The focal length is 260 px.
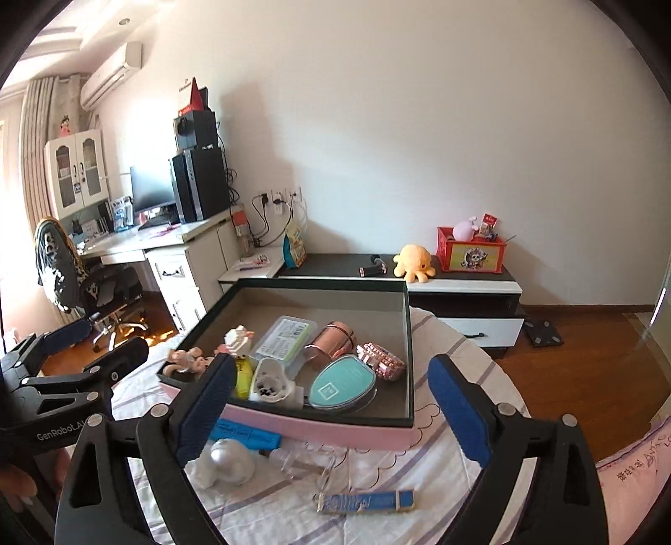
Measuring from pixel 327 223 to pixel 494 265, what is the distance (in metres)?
0.900

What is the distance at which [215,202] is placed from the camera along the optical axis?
3.949 feet

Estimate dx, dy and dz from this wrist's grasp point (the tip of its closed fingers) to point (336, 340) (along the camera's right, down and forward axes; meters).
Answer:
(0.005, 0.024, 0.164)

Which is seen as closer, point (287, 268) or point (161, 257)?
point (161, 257)

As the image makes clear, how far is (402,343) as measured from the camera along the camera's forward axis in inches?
13.15

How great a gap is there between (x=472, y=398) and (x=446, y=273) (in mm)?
1171

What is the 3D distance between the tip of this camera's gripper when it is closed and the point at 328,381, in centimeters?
13.5

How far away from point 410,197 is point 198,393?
132.7 centimetres

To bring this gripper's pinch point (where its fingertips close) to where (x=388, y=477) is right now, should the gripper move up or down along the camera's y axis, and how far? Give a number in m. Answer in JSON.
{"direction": "down", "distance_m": 0.133}

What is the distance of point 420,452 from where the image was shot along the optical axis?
0.197 meters

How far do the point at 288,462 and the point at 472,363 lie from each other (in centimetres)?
24.4

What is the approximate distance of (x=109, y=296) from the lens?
1257 mm

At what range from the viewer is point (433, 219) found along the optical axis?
125.0 cm

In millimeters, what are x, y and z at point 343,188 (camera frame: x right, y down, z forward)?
(65, -508, 1268)

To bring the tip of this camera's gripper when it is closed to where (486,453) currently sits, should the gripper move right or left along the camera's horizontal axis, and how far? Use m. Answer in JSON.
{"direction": "right", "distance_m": 0.044}

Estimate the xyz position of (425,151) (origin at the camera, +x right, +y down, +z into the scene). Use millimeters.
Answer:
(468, -671, 1095)

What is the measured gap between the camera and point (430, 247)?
1322 mm

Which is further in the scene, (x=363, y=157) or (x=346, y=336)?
(x=363, y=157)

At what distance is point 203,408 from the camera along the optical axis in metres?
0.074

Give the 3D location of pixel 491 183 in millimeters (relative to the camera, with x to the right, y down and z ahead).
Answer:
(839, -540, 1081)

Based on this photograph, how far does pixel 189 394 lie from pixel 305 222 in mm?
1382

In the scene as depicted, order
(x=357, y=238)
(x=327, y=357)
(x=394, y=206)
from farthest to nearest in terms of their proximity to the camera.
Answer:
(x=357, y=238) → (x=394, y=206) → (x=327, y=357)

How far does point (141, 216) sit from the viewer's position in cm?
152.7

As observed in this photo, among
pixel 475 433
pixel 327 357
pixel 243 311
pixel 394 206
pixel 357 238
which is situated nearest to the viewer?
pixel 475 433

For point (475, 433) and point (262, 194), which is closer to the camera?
point (475, 433)

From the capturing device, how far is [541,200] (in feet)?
3.383

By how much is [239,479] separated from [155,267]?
121.2 centimetres
